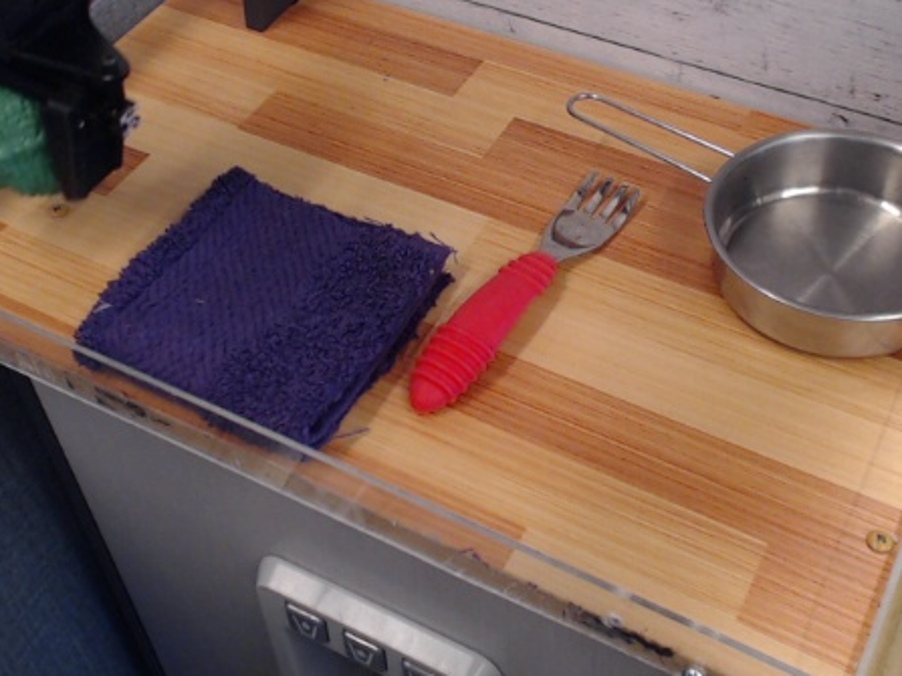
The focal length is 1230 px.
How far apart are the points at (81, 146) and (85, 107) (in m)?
0.01
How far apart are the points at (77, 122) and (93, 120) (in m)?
0.009
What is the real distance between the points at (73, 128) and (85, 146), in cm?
1.0
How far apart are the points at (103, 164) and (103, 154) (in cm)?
0.5
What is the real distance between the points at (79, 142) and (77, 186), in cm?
2.6
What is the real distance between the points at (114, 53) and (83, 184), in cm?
5.7
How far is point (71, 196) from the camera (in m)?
0.46
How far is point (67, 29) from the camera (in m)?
0.43
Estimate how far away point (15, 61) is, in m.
0.44
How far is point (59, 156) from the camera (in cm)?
44.1
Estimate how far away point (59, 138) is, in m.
0.43
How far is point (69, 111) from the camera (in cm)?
42.1
